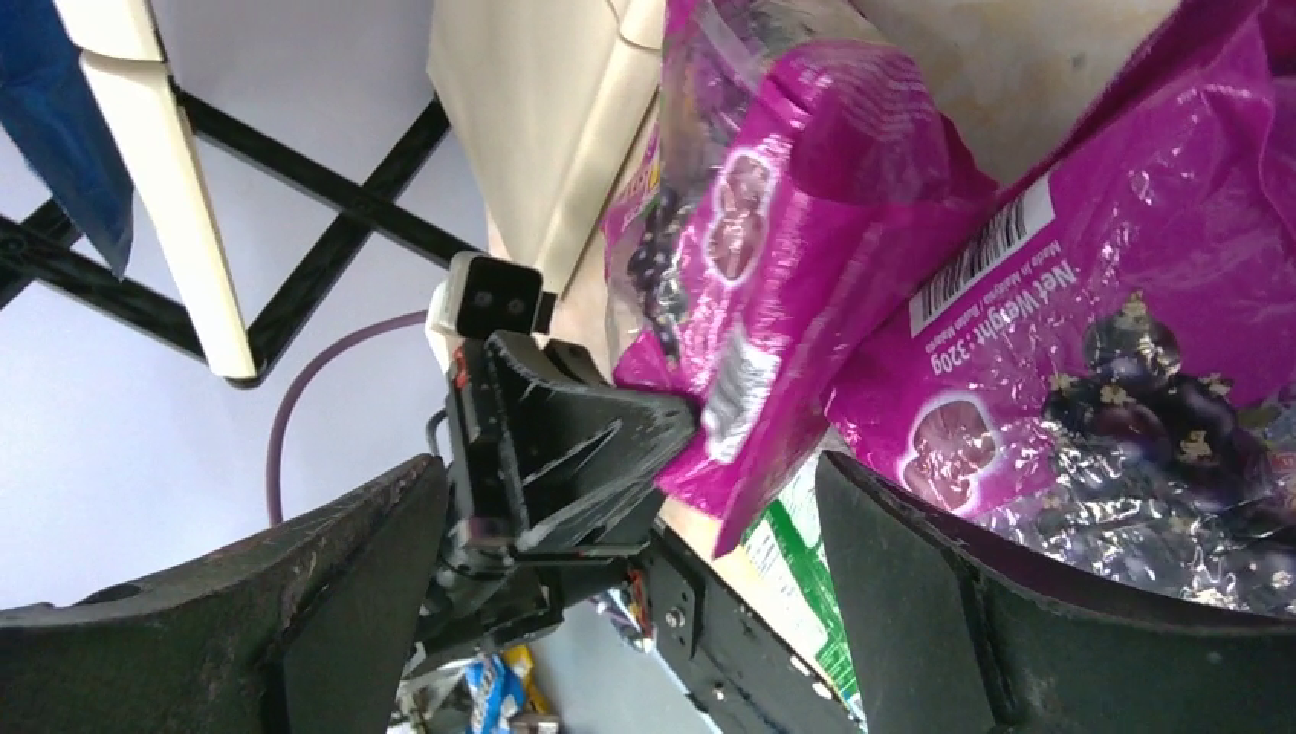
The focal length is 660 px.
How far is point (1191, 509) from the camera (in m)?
0.12
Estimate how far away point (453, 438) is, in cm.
27.8
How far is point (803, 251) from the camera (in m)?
0.15
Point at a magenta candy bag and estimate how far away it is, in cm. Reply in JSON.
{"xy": [816, 199], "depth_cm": 14.3}
